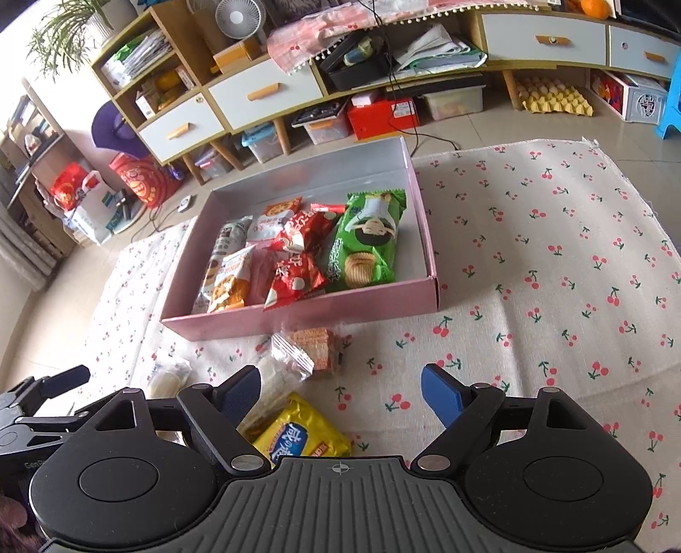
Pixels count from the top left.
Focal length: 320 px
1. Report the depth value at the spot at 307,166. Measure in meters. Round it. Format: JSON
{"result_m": 0.35}
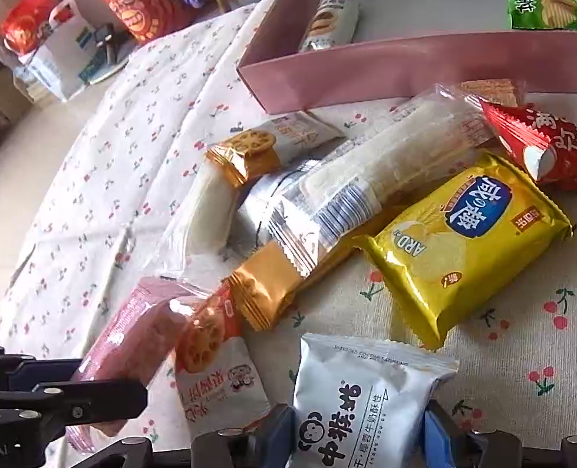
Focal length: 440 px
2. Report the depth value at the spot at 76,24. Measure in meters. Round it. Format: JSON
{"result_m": 1.51}
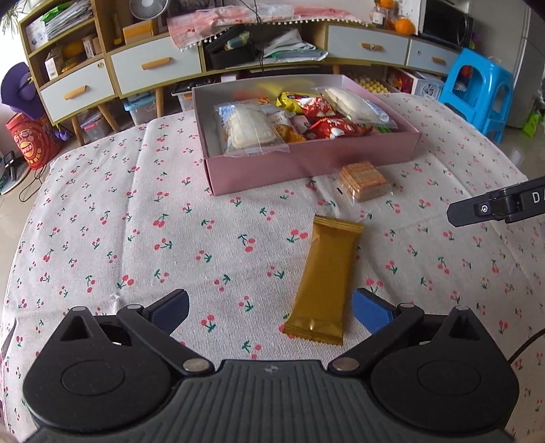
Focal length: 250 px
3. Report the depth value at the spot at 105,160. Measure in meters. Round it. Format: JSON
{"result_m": 0.30}
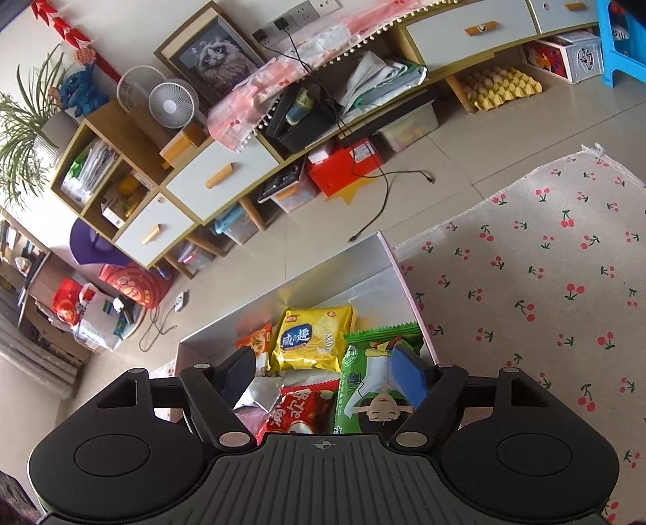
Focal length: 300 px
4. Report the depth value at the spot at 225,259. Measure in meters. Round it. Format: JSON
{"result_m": 1.19}
